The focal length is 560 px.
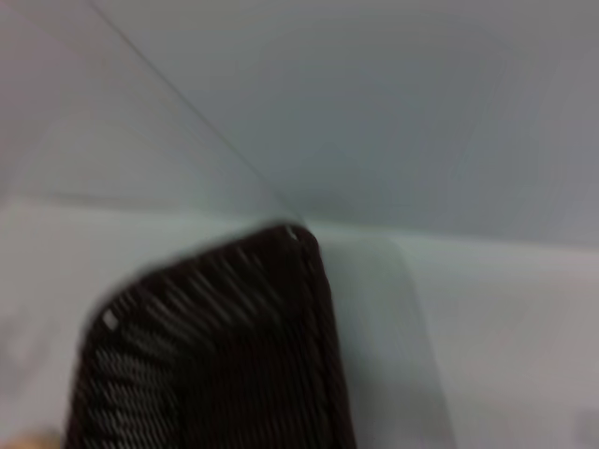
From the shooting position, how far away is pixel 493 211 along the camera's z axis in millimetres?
438

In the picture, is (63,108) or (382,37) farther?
(63,108)

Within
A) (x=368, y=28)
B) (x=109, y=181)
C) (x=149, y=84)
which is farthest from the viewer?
(x=109, y=181)

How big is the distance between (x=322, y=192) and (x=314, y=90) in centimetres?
12.3

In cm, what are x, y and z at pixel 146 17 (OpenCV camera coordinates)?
(-10.4, -13.7, 37.5)

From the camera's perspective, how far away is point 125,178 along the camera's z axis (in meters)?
0.624

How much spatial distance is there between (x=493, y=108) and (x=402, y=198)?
13.3 cm

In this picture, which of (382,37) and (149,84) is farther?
(149,84)

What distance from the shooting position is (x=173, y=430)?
505mm

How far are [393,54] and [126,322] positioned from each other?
33.3 cm

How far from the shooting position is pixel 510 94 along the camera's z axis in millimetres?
327

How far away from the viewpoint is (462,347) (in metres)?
0.442

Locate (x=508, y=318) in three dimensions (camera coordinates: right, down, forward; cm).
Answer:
(15.6, 7.1, 43.9)

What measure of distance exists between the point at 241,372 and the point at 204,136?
211 millimetres

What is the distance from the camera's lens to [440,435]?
0.414 metres

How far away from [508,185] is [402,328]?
0.478ft

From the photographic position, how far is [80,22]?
40.6cm

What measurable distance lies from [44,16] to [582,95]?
365 mm

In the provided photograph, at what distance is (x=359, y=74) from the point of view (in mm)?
351

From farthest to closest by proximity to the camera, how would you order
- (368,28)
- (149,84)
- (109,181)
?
(109,181) → (149,84) → (368,28)

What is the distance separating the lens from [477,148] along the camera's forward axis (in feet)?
1.241

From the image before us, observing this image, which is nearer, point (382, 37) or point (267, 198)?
point (382, 37)

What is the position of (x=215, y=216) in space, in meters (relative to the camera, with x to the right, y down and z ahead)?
(-0.096, -0.010, 0.601)
